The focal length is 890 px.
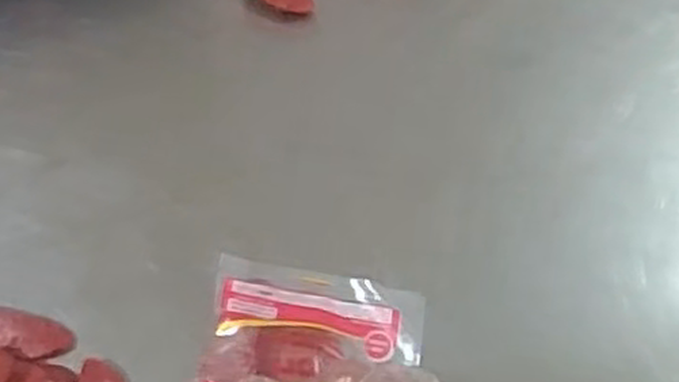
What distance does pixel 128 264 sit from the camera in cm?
67.1

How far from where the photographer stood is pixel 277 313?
0.623 meters

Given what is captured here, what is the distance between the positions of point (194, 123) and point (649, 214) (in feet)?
1.165

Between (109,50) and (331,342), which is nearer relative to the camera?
(331,342)

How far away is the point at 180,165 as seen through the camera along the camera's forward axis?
70.1 cm

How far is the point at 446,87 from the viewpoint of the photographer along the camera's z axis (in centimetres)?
70.9

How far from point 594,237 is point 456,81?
163 mm

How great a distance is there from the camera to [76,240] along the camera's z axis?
0.677 metres

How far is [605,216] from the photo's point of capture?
65.6 centimetres

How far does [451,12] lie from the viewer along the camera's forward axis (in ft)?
2.402

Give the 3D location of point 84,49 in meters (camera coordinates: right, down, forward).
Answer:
(-0.210, -0.117, 0.741)

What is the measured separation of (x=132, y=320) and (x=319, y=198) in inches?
6.50

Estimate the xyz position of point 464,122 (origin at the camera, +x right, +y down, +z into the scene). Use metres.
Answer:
(0.098, -0.054, 0.700)

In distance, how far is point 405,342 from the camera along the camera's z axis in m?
0.622

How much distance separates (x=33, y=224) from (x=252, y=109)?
189mm

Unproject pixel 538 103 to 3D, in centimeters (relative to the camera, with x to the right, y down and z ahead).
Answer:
(15.6, -6.8, 69.6)

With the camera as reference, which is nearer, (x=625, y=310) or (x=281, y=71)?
(x=625, y=310)

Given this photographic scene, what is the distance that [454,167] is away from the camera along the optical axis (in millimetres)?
689

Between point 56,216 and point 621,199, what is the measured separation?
0.426 meters

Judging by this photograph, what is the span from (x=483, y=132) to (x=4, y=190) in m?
0.373

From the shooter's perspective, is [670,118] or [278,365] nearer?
[278,365]
